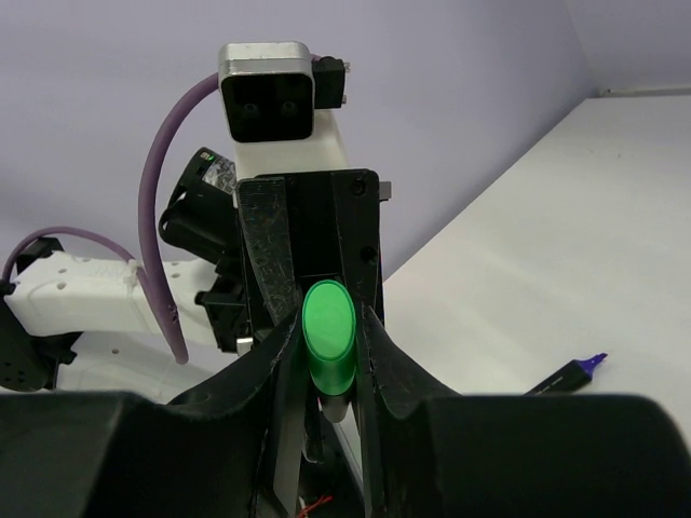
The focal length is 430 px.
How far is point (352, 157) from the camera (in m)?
0.697
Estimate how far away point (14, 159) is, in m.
0.546
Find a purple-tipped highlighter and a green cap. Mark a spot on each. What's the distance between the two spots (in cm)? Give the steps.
Purple-tipped highlighter: pixel (574, 375), depth ≈ 40.6 cm
Green cap: pixel (327, 310), depth ≈ 12.0 cm
Gap across the image ≈ 24.3 cm
Depth gap = 40.6 - 12.0 = 28.6 cm
Straight-line distance = √(gap across the image² + depth gap²) = √(24.3² + 28.6²) = 37.5 cm
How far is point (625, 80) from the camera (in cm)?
73.2
